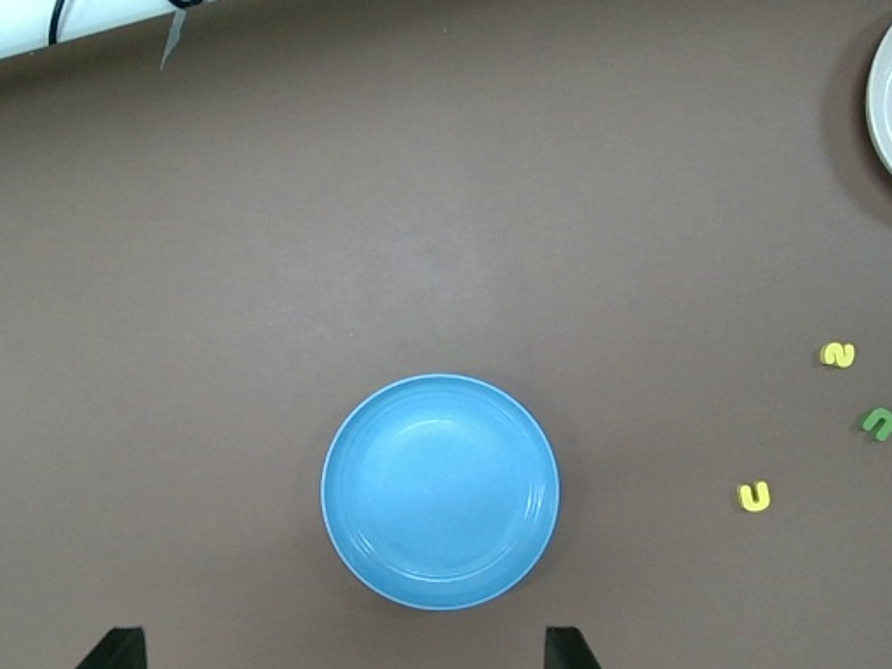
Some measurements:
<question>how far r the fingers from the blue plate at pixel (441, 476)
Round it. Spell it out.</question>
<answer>Forty-two centimetres.</answer>
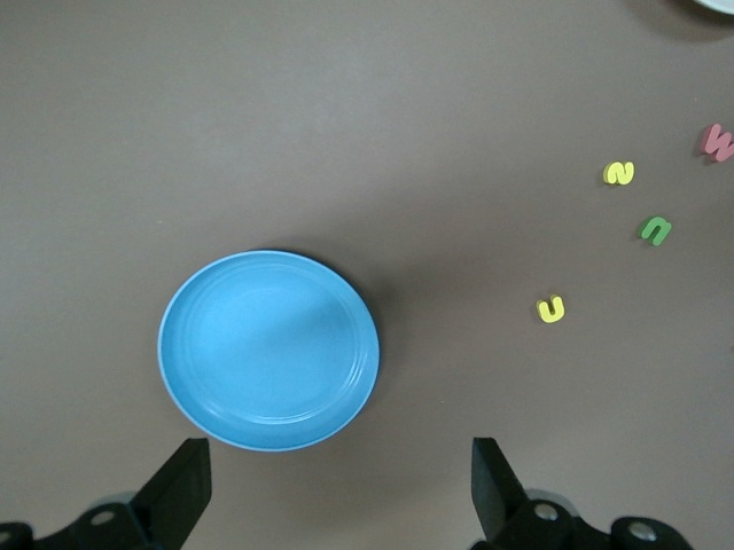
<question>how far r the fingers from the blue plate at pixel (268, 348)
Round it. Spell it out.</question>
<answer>Twenty-seven centimetres.</answer>
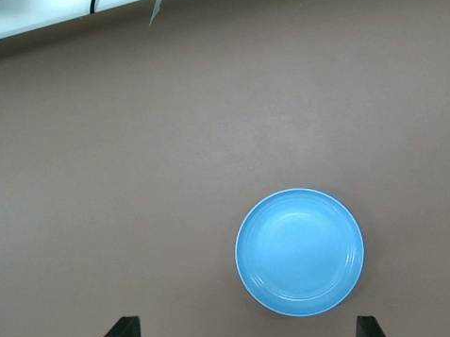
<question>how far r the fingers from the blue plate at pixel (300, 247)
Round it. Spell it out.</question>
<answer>Forty-two centimetres.</answer>
